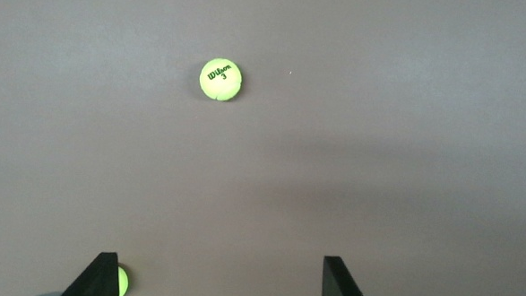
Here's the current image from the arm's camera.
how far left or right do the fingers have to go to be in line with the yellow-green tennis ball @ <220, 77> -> Should be 2.6 centimetres to the left.
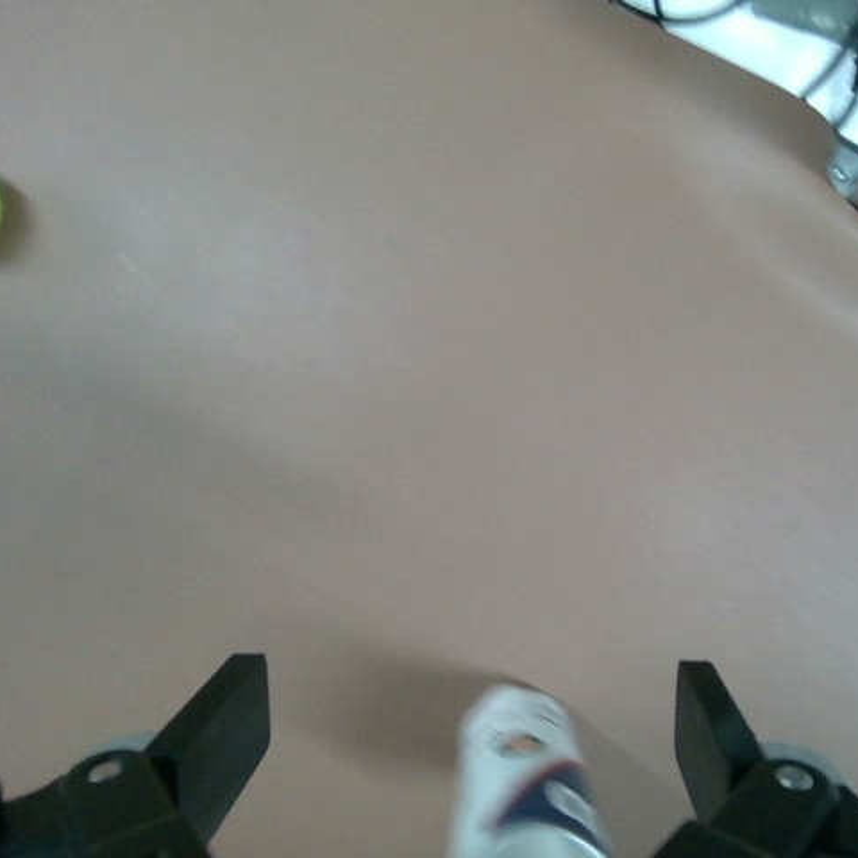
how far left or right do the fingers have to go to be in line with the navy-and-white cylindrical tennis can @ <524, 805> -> Should be 1.4 centimetres to the right.
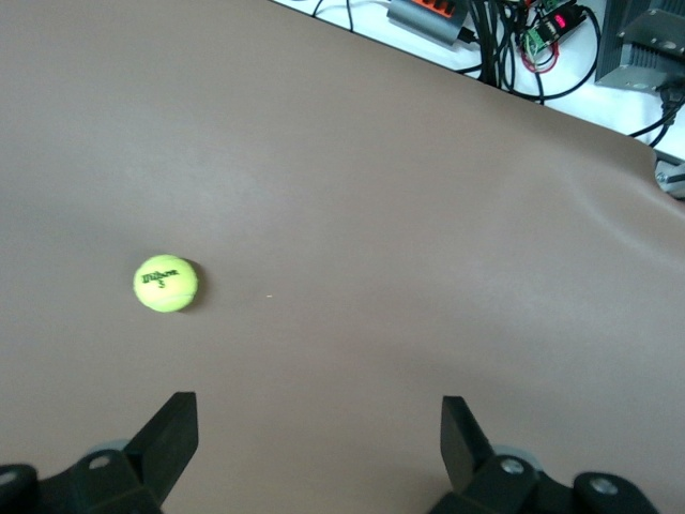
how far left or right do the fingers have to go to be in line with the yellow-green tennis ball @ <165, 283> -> Should be 19.9 centimetres to the left.
